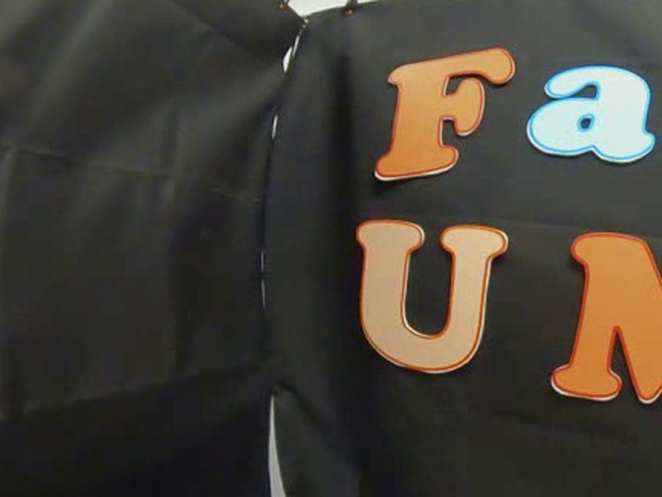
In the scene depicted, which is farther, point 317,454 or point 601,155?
point 317,454

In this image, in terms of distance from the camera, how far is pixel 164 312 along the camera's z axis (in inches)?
34.82

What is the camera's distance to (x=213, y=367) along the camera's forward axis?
0.969 meters

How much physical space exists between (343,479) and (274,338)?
40.7cm

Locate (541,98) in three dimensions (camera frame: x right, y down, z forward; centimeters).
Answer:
(37.0, -34.4, 85.2)

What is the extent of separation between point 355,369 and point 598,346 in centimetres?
53.6

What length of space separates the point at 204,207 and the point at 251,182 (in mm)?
168

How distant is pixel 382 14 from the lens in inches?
44.70

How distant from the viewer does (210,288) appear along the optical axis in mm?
996

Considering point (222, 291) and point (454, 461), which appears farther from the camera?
point (222, 291)

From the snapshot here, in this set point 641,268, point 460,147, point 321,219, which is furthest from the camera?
point 321,219

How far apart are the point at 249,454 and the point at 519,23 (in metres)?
1.207

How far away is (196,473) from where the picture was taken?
2.902ft

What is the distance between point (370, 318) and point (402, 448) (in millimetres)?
311

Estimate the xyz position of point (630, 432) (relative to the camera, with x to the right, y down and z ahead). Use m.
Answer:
(0.479, 0.345, 0.636)

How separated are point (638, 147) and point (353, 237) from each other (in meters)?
0.604

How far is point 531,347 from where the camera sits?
2.519 ft

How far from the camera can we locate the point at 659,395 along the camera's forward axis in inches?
24.36

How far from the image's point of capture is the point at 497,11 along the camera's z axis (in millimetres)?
961

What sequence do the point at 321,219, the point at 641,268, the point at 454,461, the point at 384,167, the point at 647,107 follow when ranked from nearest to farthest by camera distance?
the point at 641,268, the point at 647,107, the point at 454,461, the point at 384,167, the point at 321,219

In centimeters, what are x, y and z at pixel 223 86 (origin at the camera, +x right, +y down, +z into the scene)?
(-28.1, -41.1, 105.4)

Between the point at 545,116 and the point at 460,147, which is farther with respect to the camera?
the point at 460,147

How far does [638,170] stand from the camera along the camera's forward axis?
2.358 feet
